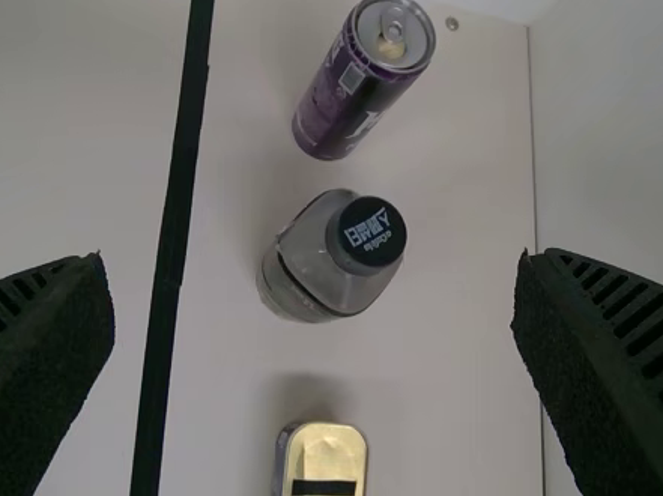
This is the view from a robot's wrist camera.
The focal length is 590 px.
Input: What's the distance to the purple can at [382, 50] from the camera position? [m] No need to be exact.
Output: The depth is 0.35 metres.
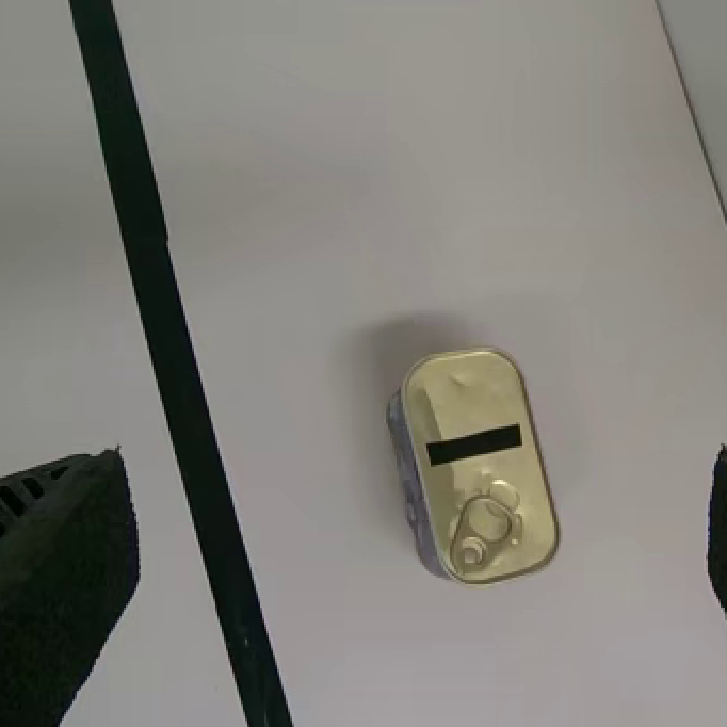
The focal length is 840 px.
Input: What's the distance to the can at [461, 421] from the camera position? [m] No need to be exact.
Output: The depth is 0.36 metres.
